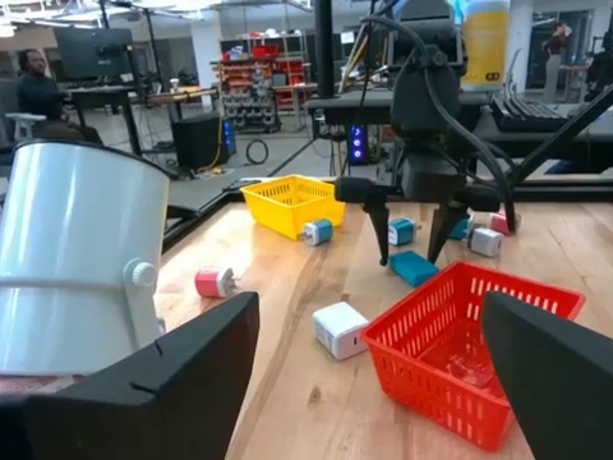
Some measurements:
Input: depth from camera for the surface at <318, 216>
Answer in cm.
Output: Around 62.0 centimetres
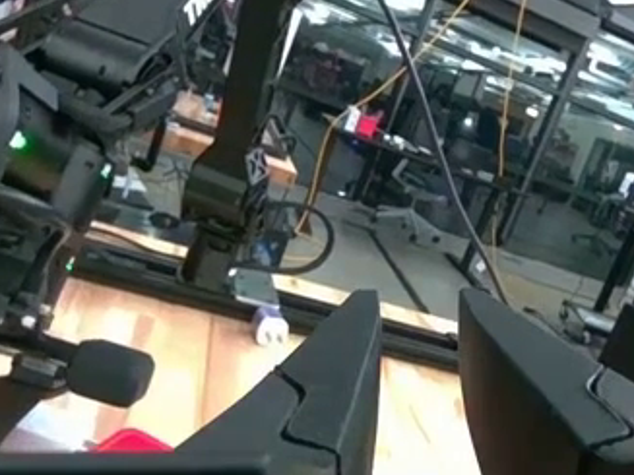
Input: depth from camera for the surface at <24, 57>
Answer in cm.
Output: Around 36.1 centimetres
